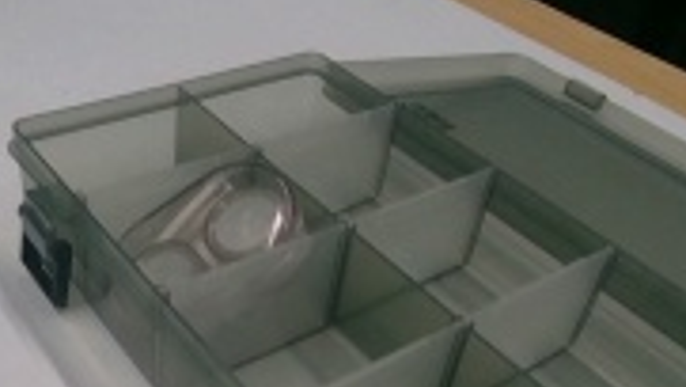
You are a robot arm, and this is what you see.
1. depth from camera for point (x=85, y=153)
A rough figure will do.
Point (x=85, y=153) lies at roughly 28 cm from the camera.
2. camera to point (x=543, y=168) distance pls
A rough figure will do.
Point (x=543, y=168) is at a depth of 36 cm.
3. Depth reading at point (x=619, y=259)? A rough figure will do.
The camera is separated from point (x=619, y=259) by 25 cm.
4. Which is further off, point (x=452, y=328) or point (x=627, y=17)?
Of point (x=452, y=328) and point (x=627, y=17), the more remote from the camera is point (x=627, y=17).
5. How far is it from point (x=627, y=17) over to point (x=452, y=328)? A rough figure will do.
The straight-line distance between point (x=627, y=17) and point (x=452, y=328) is 137 cm.
